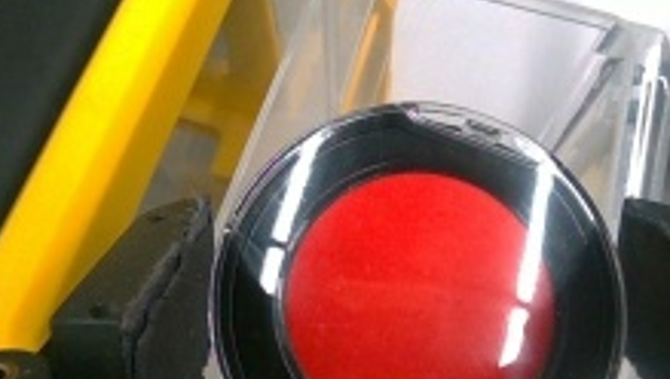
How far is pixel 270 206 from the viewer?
8.9cm

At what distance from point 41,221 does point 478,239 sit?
0.209 ft

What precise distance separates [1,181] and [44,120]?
0.012 m

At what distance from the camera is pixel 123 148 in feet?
0.358

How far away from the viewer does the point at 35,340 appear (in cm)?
9.6

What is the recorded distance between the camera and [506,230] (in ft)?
0.285

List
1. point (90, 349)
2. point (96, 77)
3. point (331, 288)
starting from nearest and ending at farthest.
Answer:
point (90, 349) → point (331, 288) → point (96, 77)

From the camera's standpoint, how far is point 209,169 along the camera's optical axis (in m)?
0.220

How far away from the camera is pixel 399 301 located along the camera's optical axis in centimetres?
8.5

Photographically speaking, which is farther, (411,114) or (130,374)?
(411,114)

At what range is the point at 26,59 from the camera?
0.366 ft

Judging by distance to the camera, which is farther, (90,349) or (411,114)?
(411,114)

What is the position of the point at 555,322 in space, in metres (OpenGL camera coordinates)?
(0.028, -0.017, -0.084)

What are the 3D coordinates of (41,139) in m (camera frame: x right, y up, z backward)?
(-0.046, 0.008, -0.106)

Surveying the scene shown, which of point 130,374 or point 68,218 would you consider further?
point 68,218

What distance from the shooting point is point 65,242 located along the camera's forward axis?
10.0 centimetres

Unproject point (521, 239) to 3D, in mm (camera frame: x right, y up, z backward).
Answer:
(25, -7, -87)

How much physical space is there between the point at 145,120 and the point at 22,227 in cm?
2.7

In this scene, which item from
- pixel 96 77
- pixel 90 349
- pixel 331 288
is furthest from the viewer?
pixel 96 77

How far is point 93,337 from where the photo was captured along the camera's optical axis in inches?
2.55

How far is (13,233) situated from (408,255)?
0.058 m

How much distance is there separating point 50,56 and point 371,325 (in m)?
0.071
